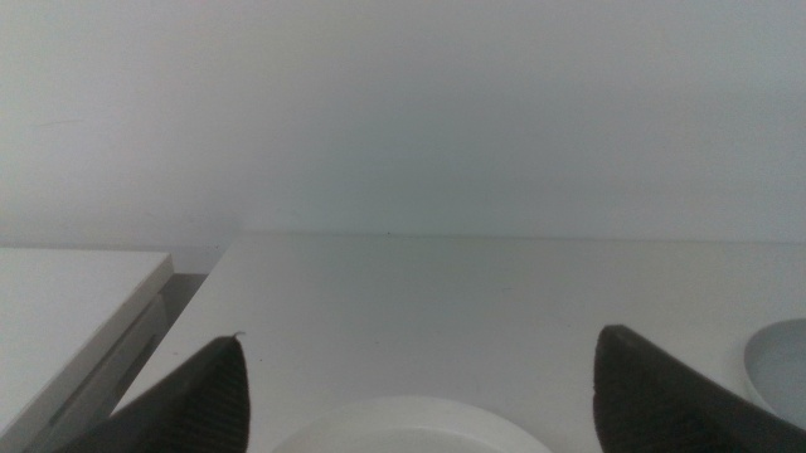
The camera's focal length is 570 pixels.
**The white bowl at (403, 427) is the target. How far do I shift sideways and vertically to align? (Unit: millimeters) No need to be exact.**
Left 3 millimetres; down 183 millimetres

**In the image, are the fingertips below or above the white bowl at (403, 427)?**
Above

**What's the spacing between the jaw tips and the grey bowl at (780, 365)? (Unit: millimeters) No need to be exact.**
433 millimetres

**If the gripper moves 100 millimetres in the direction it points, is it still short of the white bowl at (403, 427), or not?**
Yes

